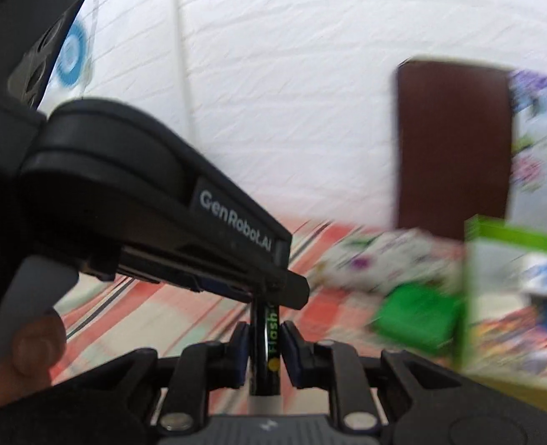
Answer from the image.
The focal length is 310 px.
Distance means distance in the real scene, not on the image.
Distance (the point at (173, 40), the point at (446, 192)) = 52.4 cm
shallower of the point at (304, 189) and the point at (446, 192) = the point at (446, 192)
depth at the point at (173, 40) = 48.4 cm
the point at (368, 226) distance from lens = 46.2 cm
the point at (392, 7) distance to camera = 31.9 cm
